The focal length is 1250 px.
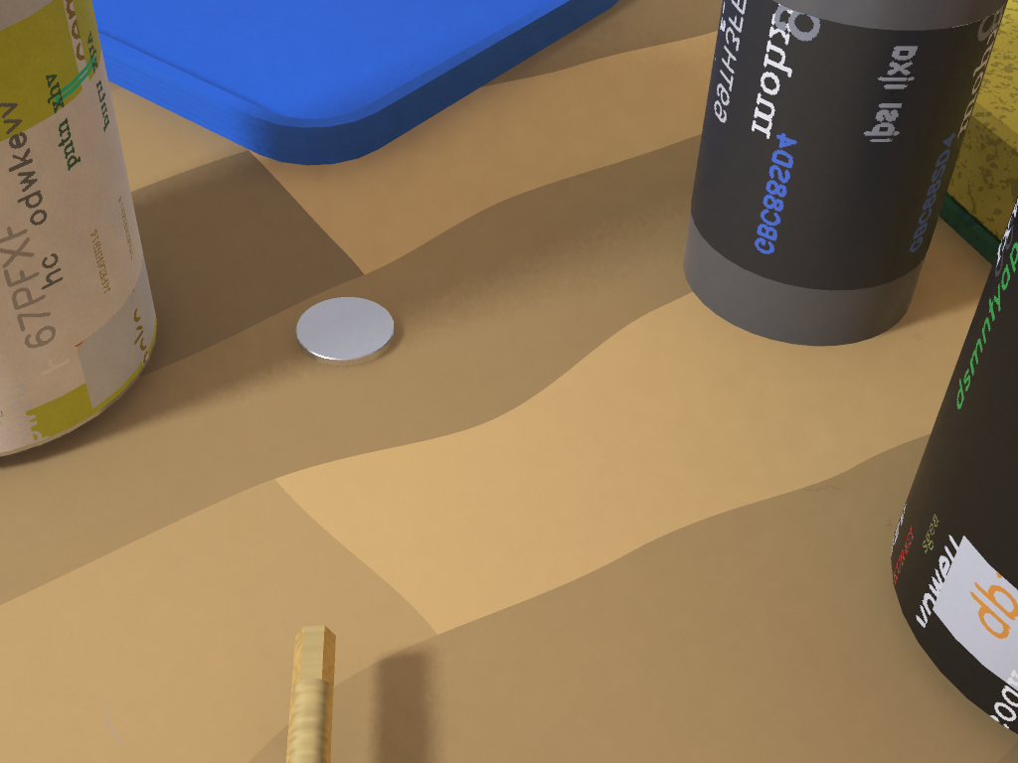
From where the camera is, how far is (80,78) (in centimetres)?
20.2

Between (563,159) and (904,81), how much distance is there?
0.11m

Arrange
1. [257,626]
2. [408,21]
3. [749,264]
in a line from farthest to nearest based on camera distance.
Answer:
[408,21]
[749,264]
[257,626]

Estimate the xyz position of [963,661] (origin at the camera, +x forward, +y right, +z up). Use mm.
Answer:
(190, 69, -43)

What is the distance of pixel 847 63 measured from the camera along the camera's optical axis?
220 millimetres

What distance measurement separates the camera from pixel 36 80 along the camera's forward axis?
19.2 centimetres

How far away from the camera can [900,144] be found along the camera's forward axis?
9.09 inches

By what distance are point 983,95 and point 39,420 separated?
21.4cm

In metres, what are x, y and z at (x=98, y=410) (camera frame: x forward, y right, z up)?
(0.234, -0.077, -0.006)

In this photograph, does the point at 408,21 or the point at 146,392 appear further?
the point at 408,21

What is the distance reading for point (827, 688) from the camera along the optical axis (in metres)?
0.20

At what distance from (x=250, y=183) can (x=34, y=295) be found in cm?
9.9

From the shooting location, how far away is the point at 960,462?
0.18 meters

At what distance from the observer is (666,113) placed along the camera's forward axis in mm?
333

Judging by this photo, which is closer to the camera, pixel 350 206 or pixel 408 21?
pixel 350 206

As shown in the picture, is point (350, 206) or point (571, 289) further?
point (350, 206)

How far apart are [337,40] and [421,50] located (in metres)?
0.02

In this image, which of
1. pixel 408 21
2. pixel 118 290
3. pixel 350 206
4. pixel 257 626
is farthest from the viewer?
pixel 408 21

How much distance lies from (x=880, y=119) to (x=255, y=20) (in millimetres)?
200

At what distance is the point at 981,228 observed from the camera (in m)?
0.29

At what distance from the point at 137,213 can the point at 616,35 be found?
15.3 centimetres

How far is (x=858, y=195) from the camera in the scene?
0.779 feet

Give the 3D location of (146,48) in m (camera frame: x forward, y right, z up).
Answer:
(0.344, -0.100, 0.092)
